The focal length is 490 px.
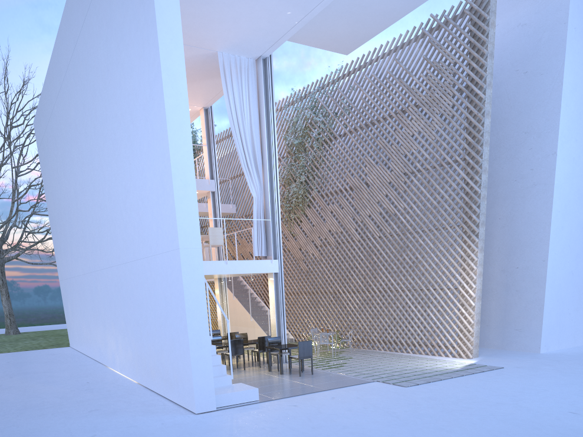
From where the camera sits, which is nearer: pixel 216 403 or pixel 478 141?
pixel 216 403

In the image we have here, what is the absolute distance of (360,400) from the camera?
422cm

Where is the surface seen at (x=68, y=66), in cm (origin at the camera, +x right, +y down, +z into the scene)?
(-282, -176, 731)

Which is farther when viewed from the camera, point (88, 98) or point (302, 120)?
point (302, 120)

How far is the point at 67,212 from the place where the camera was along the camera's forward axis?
8622 millimetres

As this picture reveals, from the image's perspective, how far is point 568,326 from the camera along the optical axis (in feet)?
22.4

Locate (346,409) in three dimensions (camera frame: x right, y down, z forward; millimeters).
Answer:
(476, 1540, 3915)

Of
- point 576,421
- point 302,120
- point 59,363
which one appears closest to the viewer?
point 576,421

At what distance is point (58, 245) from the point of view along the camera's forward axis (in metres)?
9.96

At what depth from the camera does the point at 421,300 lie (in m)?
6.94

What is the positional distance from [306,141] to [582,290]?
4926 mm

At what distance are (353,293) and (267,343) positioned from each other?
91.0 inches

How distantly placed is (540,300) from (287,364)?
3.50m

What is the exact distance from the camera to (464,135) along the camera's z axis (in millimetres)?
6723

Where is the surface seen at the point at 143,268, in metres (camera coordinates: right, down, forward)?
(-1.48, 0.48, 5.04)

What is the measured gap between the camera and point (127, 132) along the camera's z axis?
17.0ft

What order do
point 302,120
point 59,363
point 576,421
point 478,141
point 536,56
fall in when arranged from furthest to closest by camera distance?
point 302,120, point 59,363, point 536,56, point 478,141, point 576,421

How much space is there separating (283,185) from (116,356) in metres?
4.53

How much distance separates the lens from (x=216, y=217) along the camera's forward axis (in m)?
8.45

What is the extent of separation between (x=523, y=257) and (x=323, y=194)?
329 centimetres

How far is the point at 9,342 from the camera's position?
1219 centimetres

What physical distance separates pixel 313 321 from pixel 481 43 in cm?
444

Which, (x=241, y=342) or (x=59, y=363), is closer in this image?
(x=241, y=342)
